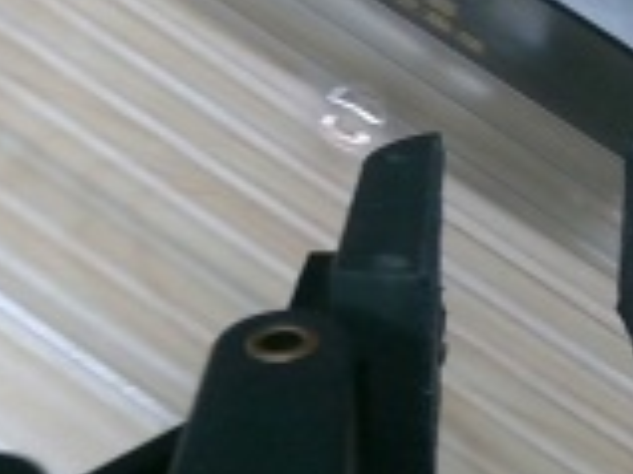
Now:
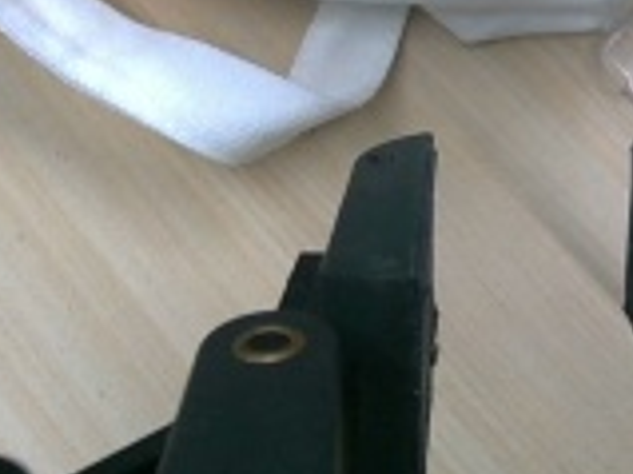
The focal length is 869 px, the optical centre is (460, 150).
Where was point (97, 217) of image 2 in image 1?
out of view
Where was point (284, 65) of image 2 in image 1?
out of view
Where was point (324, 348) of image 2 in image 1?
on the gripper
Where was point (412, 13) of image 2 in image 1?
out of view
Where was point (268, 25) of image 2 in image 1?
out of view
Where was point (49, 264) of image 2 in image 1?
out of view
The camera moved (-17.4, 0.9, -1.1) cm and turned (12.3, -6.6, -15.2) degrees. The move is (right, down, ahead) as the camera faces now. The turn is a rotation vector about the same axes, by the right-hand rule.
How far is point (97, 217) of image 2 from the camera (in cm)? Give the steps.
In image 1: out of view, so can't triangulate
Estimated depth ~ 19.9 cm
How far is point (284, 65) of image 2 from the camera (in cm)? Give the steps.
In image 1: out of view, so can't triangulate
Estimated depth ~ 21.4 cm
